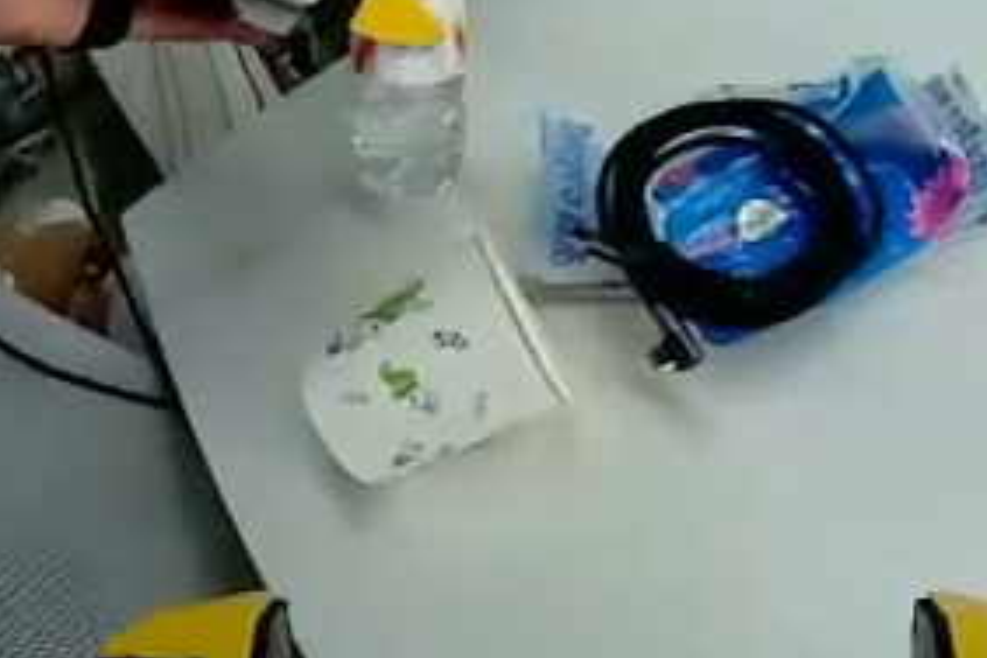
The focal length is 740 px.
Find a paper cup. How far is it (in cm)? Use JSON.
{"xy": [442, 365], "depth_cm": 23.2}
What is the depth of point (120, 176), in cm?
254.0
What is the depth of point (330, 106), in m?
0.521
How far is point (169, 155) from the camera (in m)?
1.740
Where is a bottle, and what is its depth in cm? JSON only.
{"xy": [411, 120], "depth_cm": 33.3}
